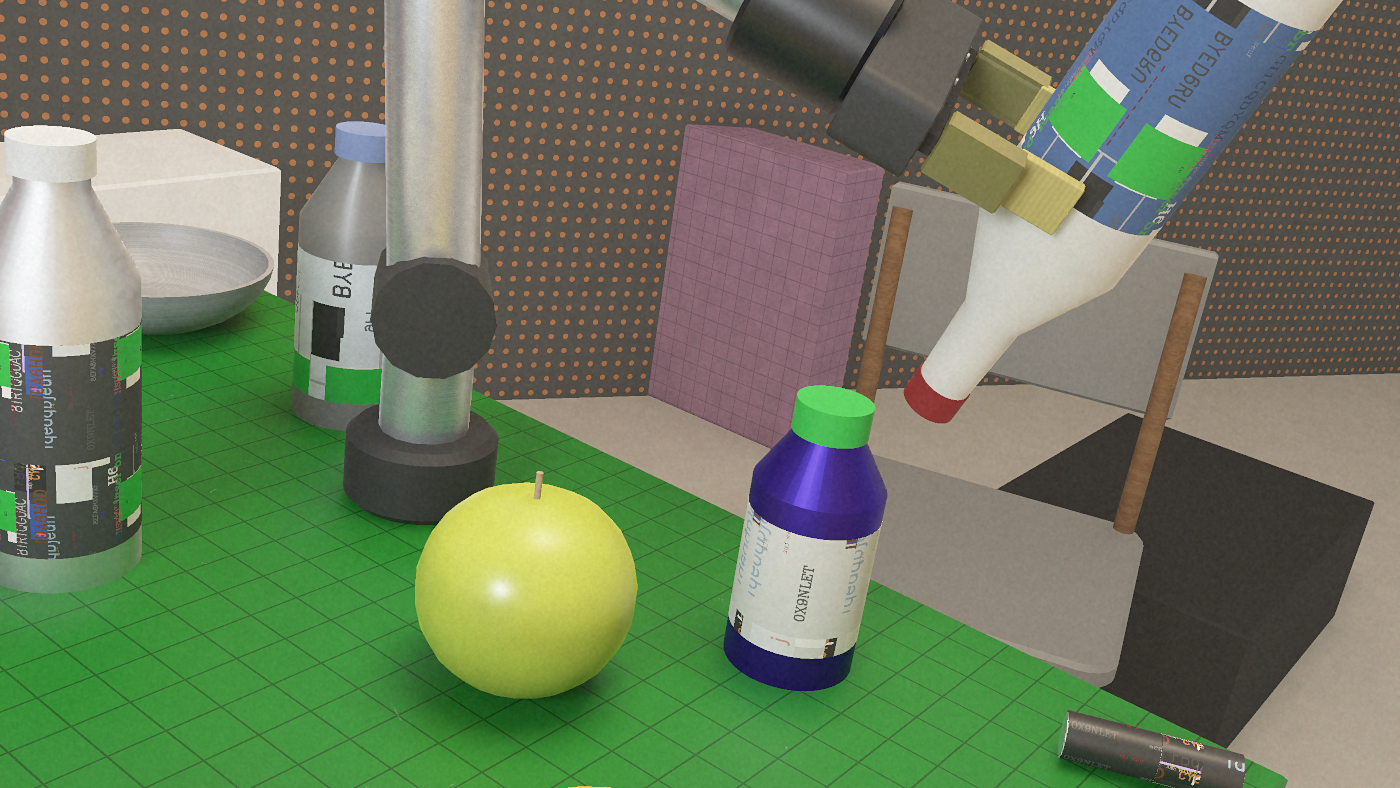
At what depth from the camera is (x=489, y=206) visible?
299.0 centimetres

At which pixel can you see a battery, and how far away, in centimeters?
(1148, 754), 52.2 centimeters

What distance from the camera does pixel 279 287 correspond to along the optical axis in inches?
113.33

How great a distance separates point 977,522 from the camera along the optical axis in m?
1.855

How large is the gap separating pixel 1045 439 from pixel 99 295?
3.120 m

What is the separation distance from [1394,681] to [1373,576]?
0.458 metres

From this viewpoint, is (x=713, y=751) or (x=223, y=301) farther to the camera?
(x=223, y=301)

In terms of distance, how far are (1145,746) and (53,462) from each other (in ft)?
1.367

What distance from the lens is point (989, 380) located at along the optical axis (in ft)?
12.267

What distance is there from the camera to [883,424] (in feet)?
11.087

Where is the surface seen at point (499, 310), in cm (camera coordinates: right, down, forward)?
(-43.8, -18.3, 309.4)

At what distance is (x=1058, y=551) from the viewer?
5.936ft

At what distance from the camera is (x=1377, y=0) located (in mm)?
3756

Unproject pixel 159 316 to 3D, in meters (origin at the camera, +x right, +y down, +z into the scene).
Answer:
(-0.289, -0.041, 0.757)

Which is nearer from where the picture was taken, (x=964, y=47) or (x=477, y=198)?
(x=477, y=198)

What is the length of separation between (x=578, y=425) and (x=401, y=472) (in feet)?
8.194

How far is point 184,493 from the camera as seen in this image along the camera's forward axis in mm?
630

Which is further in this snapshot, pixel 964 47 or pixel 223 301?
pixel 223 301
